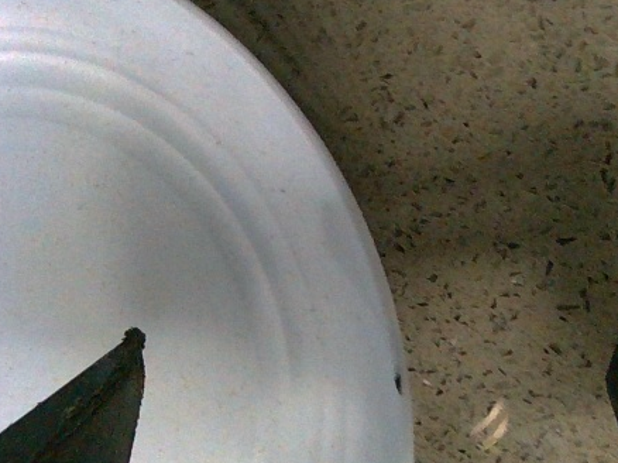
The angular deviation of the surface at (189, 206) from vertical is 88 deg.
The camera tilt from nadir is 12 deg.
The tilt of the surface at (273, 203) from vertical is 63 deg.
